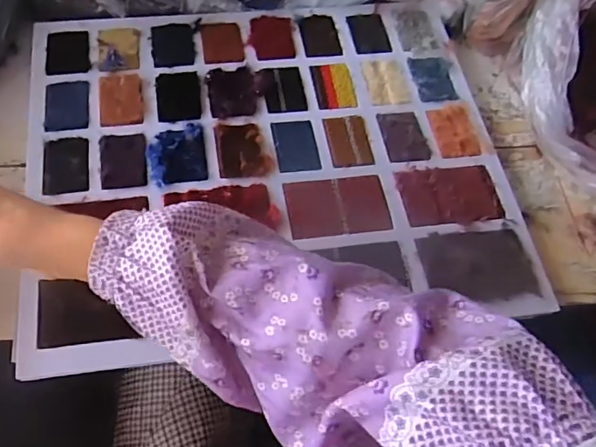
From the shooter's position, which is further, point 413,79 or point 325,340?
point 413,79

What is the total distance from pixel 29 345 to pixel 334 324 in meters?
0.244

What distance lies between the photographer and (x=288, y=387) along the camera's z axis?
0.936 feet

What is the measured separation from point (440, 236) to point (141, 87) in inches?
11.88

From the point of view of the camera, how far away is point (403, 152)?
1.651 ft

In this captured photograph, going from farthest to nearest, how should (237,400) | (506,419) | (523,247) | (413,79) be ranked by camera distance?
(413,79), (523,247), (237,400), (506,419)

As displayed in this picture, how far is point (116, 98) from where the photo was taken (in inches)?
18.61

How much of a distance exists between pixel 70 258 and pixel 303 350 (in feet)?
0.439

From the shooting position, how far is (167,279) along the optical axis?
26.6 centimetres

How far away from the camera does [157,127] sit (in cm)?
47.1

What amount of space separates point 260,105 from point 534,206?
0.918 feet

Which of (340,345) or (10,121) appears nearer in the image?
(340,345)

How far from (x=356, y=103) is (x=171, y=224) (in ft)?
0.996

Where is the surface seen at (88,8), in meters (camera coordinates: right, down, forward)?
(-0.214, -0.220, 0.509)

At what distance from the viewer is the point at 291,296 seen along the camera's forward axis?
0.283m

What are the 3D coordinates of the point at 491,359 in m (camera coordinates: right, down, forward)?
(0.083, 0.059, 0.249)

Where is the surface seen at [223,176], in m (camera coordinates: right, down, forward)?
(-0.067, -0.042, 0.461)

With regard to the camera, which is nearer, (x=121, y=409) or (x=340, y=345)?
(x=340, y=345)

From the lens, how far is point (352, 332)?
0.901 feet

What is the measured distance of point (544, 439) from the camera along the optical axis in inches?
9.08

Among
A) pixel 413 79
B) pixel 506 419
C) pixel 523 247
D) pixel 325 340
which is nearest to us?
pixel 506 419

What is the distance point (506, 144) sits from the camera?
0.573m

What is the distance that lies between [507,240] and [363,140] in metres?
0.150
